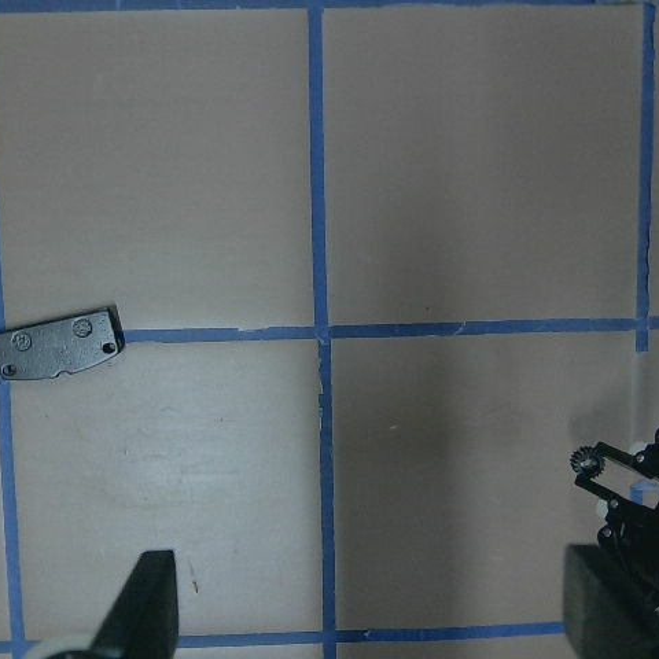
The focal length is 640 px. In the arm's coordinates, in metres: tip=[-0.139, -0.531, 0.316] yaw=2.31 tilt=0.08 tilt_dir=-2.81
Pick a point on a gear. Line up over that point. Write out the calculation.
Gear: pixel (585, 460)
Going straight down, the gripper lands at: (323, 392)
Gap right in the picture ≈ 0.184 m
Gap up in the picture ≈ -0.049 m
Picture right, in the arm's axes = (cos(yaw), sin(yaw)) = (cos(2.31), sin(2.31)) = (-0.674, 0.739)
Picture up, in the arm's axes = (-sin(yaw), cos(yaw)) = (-0.739, -0.674)
Move = gap right × picture right + gap up × picture up = 0.184 × (-0.674, 0.739) + (-0.049) × (-0.739, -0.674) = (-0.088, 0.169) m
New position = tip + move = (-0.139, -0.531) + (-0.088, 0.169) = (-0.227, -0.362) m
Distance to move = √((-0.088)² + 0.169²) = 0.191 m
Already lined up (within 0.02 m)? 0.191 ≥ 0.02, so no
